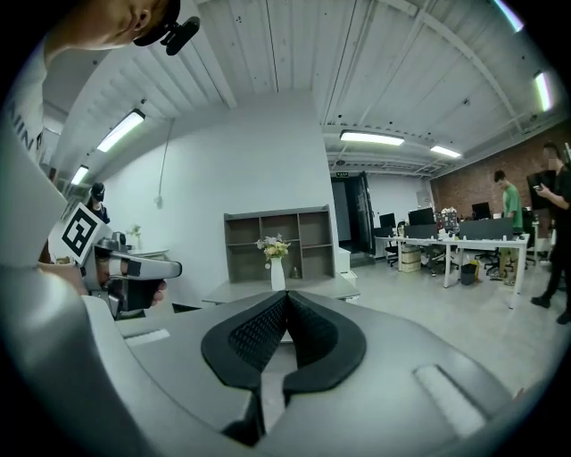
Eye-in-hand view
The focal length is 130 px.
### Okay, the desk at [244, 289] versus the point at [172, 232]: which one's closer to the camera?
The desk at [244, 289].

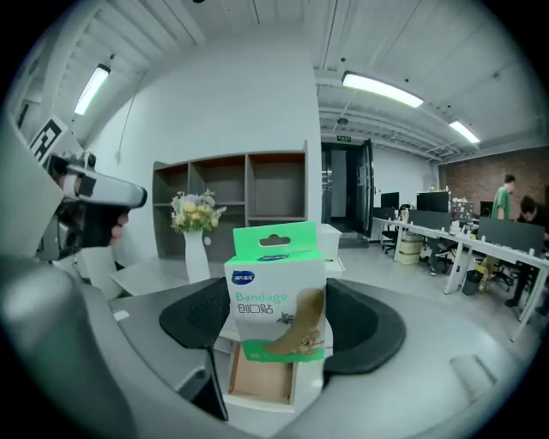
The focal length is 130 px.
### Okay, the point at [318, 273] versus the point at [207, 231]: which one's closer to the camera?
The point at [318, 273].

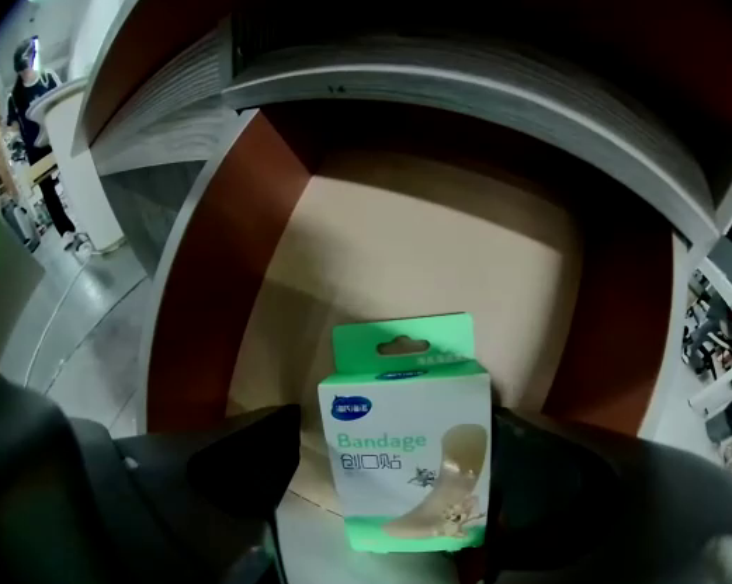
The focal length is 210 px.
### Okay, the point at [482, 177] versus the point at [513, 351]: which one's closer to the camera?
The point at [513, 351].

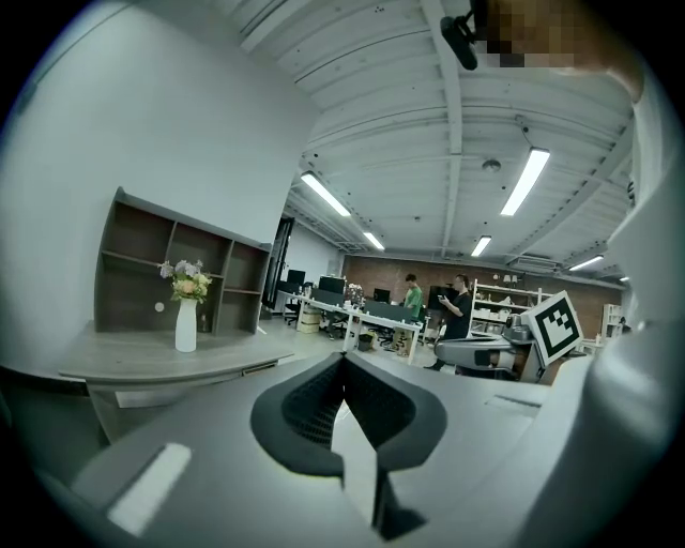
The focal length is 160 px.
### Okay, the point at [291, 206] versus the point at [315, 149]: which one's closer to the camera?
The point at [315, 149].

